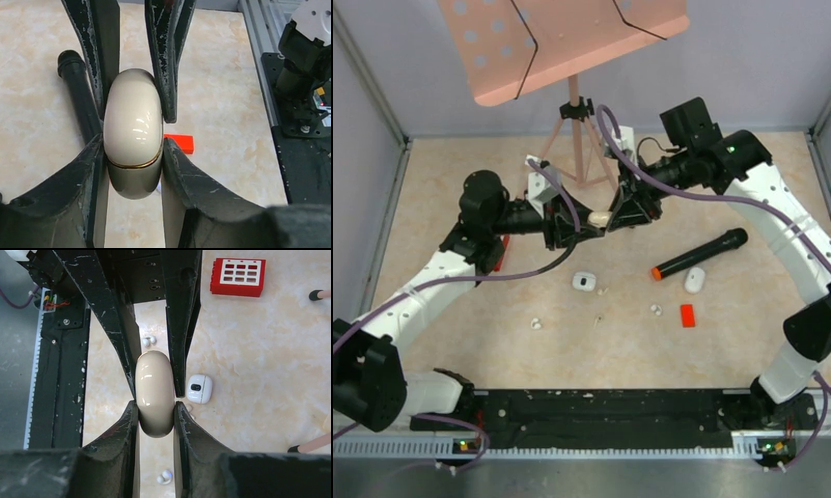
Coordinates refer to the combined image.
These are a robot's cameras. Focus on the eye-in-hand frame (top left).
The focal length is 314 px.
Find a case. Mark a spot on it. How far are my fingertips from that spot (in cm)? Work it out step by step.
Where the fingertips would meet: at (133, 145), depth ≈ 14.9 cm
Case: at (134, 121), depth ≈ 11.6 cm
Forward = object depth - fingertip depth = 11.6 - 14.9 = -3.3 cm
Right of the fingertips ≈ 0.0 cm
Down from the fingertips ≈ -1.3 cm
Straight-line distance = sqrt(forward^2 + right^2 + down^2) = sqrt((-3.3)^2 + 0.0^2 + (-1.3)^2) = 3.5 cm
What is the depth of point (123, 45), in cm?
62.8
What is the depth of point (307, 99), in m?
0.523
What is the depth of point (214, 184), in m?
0.090
